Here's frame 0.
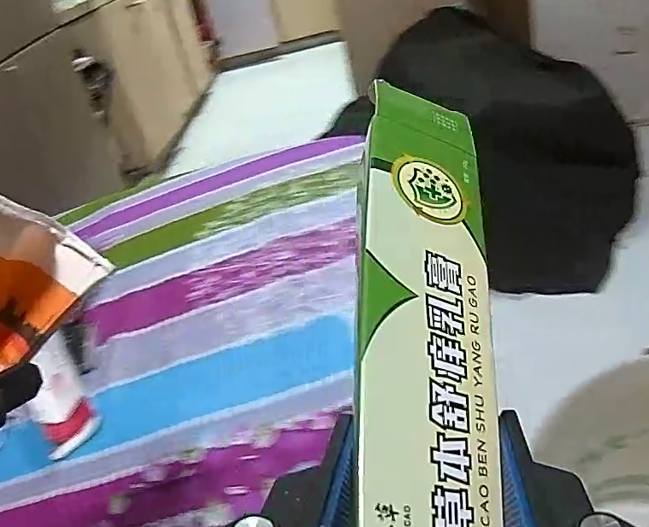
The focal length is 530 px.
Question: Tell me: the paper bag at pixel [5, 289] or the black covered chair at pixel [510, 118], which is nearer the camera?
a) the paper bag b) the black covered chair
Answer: a)

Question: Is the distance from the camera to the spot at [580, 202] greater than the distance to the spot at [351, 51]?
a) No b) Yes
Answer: a)

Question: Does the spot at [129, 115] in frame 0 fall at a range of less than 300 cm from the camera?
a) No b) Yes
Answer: b)

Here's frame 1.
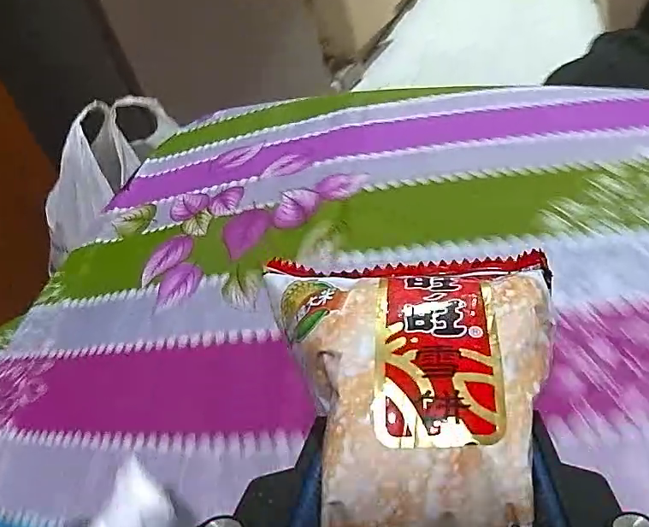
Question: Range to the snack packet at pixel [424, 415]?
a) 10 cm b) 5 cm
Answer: a)

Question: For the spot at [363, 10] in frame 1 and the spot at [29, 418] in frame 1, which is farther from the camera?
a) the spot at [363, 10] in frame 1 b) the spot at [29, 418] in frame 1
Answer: a)

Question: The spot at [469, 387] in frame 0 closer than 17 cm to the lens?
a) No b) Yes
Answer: b)

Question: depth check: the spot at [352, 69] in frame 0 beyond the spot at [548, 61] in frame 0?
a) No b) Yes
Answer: b)

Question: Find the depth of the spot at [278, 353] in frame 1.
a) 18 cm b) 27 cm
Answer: b)

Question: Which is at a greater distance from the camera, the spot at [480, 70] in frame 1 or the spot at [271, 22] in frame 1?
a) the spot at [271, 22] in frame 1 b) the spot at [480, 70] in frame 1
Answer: b)

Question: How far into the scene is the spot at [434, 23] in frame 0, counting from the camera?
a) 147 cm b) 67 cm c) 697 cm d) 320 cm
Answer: a)

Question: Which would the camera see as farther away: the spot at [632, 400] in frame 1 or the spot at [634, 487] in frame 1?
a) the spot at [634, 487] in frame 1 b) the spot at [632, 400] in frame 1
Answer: b)

